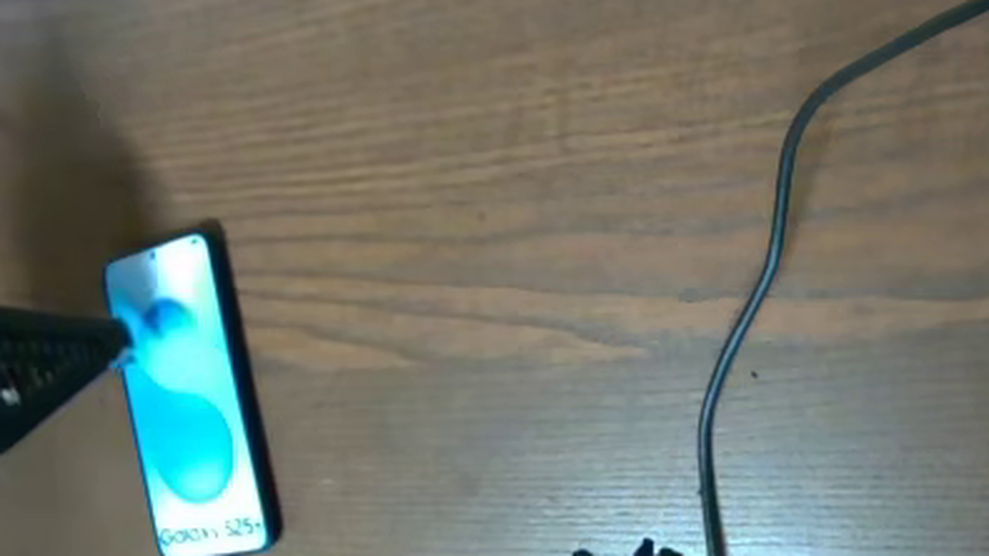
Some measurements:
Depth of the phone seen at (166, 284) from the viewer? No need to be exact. Around 39 centimeters.
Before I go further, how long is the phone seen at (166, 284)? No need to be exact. Around 16 centimeters.
